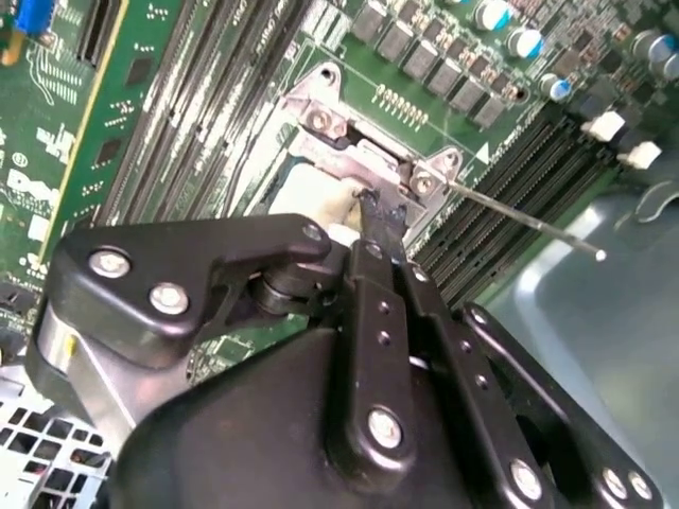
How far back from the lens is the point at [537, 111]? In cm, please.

15.2 cm from the camera.

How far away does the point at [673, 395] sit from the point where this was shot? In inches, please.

That's 4.8 in.

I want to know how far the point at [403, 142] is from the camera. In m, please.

I'd say 0.157 m.

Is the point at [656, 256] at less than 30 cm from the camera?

yes

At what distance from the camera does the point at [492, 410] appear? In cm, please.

About 7.6 cm.

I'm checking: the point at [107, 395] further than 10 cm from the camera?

no

